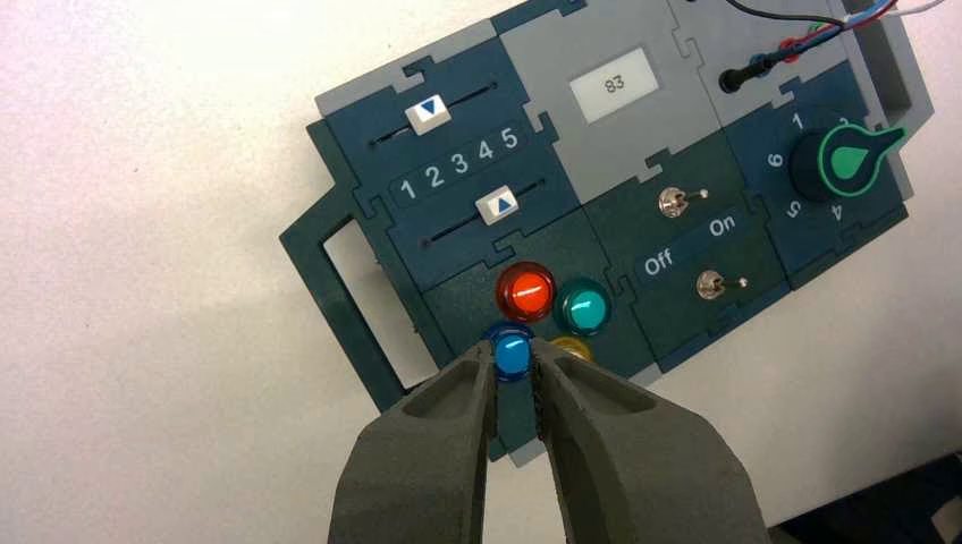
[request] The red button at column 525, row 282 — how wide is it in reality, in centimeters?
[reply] 3.0 cm.
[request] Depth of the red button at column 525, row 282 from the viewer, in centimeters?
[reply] 25.7 cm.
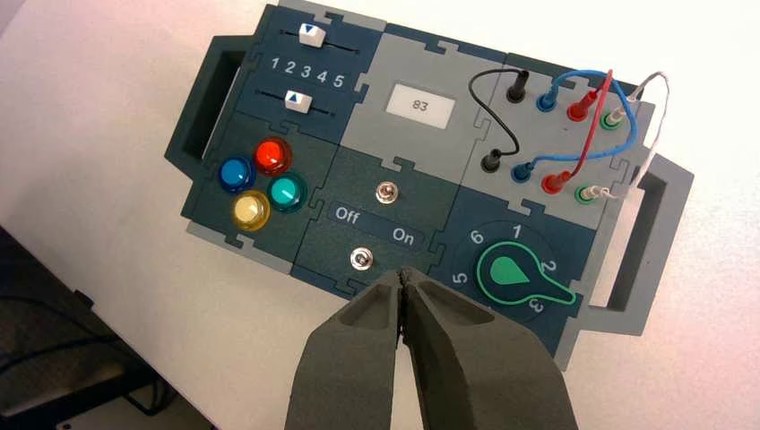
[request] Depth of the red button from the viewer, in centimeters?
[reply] 30.4 cm.
